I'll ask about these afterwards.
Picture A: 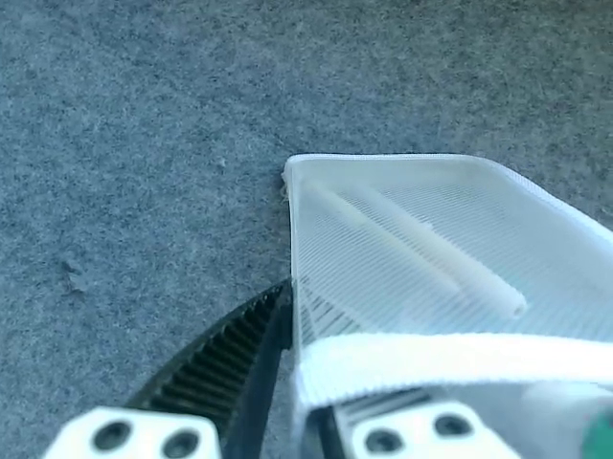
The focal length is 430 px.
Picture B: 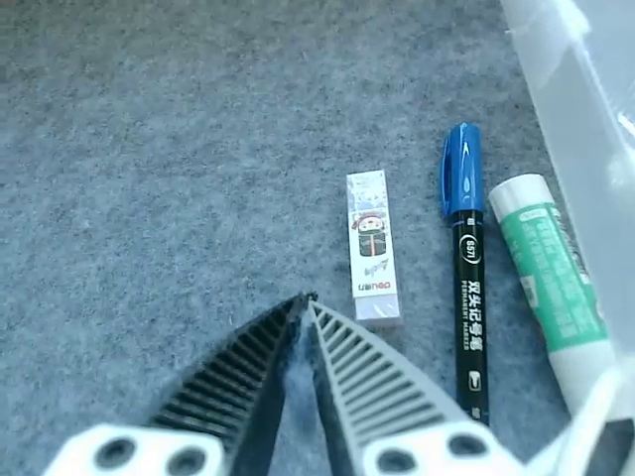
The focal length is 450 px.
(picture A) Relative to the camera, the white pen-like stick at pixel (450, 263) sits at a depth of 224 mm.
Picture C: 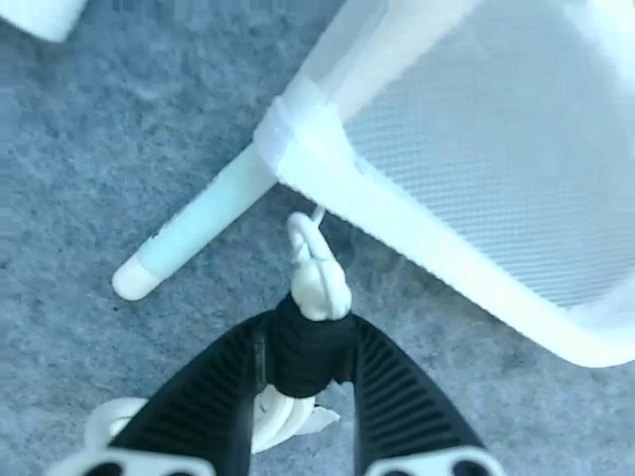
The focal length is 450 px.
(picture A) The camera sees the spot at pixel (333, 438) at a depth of 78 mm.
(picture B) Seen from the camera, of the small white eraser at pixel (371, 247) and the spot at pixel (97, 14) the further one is the spot at pixel (97, 14).
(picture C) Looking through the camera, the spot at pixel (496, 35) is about 113 mm away.
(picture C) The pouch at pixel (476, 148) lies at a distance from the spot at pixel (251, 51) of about 66 mm.
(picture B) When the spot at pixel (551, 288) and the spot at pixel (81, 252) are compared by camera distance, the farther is the spot at pixel (81, 252).
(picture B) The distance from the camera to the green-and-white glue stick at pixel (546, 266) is 151 mm.
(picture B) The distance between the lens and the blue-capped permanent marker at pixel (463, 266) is 166 mm.
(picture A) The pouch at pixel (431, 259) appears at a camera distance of 226 mm.
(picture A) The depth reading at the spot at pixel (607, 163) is 275 mm.
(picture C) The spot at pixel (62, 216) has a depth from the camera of 132 mm.
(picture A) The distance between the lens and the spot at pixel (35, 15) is 284 mm.
